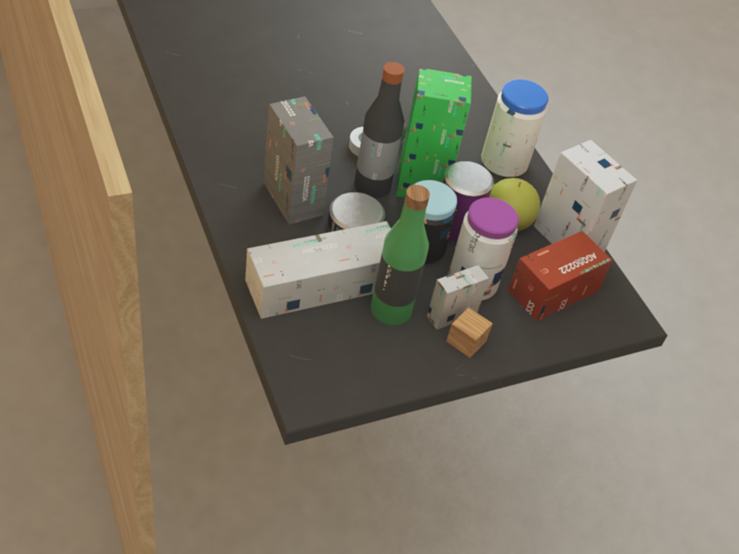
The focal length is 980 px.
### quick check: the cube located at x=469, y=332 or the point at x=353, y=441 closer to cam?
cube located at x=469, y=332

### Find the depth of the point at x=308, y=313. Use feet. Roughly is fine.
5

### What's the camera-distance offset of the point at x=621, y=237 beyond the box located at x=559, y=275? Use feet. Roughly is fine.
4

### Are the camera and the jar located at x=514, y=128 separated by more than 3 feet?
Yes.

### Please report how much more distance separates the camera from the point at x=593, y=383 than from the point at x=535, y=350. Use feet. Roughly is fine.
3

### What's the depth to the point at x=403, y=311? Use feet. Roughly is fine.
5

